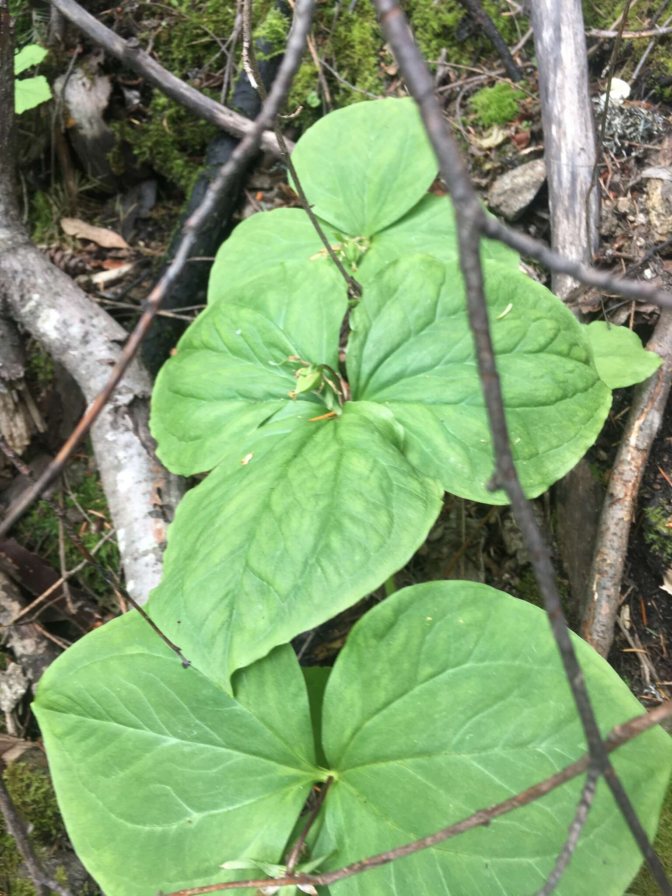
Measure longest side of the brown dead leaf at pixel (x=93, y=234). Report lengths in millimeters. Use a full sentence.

The actual length of the brown dead leaf at pixel (x=93, y=234) is close to 56 millimeters.

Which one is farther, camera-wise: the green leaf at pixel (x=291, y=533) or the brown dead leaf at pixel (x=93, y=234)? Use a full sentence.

Comparing the green leaf at pixel (x=291, y=533) with the brown dead leaf at pixel (x=93, y=234), the object at greater depth is the brown dead leaf.

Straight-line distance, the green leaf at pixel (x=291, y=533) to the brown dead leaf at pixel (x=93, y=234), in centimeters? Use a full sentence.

The distance separating the green leaf at pixel (x=291, y=533) and the brown dead leaf at pixel (x=93, y=234) is roughly 36.8 centimeters.

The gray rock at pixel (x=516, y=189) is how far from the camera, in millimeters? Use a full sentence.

From the lens, the gray rock at pixel (x=516, y=189) is about 461 millimeters away.

